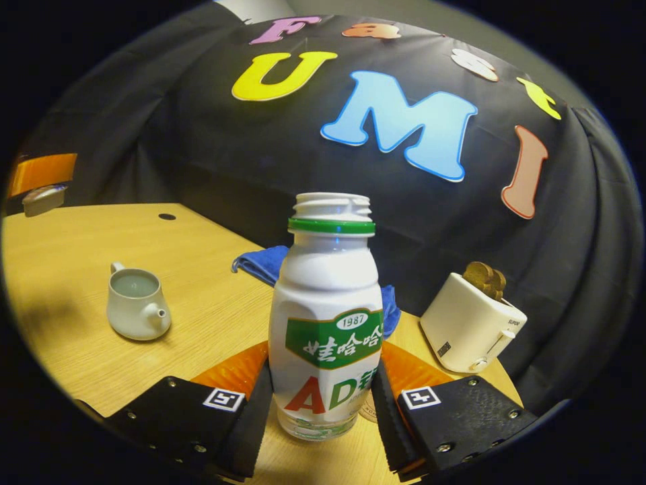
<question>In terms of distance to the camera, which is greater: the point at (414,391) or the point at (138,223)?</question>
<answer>The point at (138,223), it's more distant.</answer>
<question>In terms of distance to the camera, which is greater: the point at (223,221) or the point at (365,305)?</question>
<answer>The point at (223,221), it's more distant.</answer>
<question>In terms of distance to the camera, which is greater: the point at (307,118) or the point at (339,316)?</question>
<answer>The point at (307,118), it's more distant.</answer>
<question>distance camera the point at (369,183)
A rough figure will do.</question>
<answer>Approximately 45 cm.</answer>
